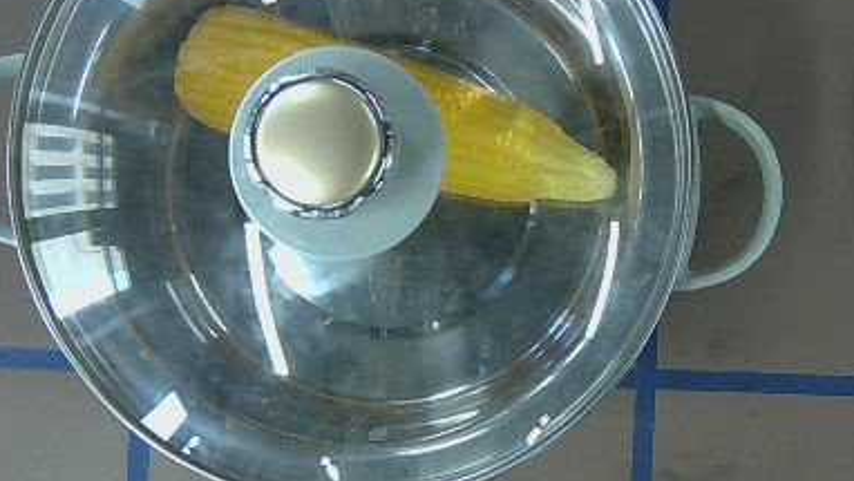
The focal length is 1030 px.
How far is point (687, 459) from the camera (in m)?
0.501
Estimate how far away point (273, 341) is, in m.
0.444
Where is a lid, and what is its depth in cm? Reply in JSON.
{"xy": [316, 144], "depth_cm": 30.5}
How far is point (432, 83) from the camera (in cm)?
41.4
